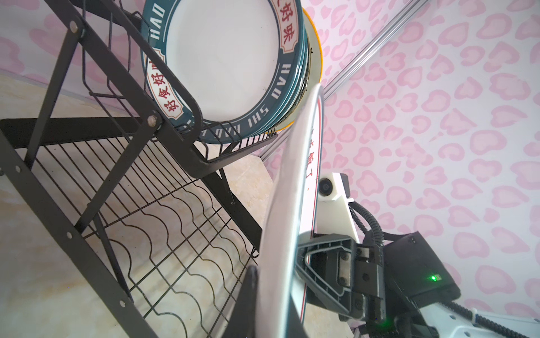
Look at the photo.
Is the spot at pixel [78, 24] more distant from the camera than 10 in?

No.

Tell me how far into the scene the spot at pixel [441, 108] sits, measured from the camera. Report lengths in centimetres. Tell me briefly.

The depth of the spot at pixel [441, 108] is 60.5 cm.

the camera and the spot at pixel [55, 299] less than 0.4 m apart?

Yes.

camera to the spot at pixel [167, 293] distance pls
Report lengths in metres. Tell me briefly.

The range from the camera to the spot at pixel [167, 293] is 0.289 m.

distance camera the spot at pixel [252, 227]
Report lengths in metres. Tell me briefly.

The spot at pixel [252, 227] sits 0.468 m from the camera.

